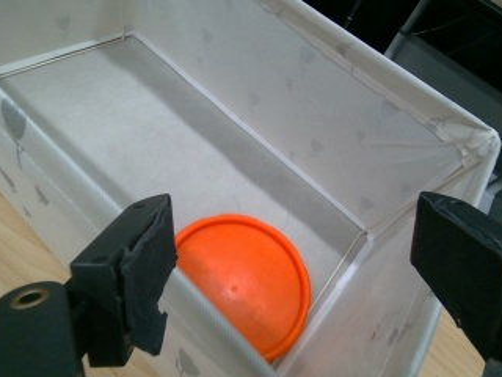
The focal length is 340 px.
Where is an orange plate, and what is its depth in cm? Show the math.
Pixel: (240, 261)
Endpoints: (202, 220), (303, 327)
Size in the image = √((303 − 202)² + (327 − 220)²) = 147 px
Physical size ≈ 14.1 cm
Depth = focal length × physical size / size in the image = 340 × 14.1 / 147 = 32.6 cm
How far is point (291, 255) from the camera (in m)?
0.350
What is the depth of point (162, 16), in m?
0.464
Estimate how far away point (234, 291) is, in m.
0.322
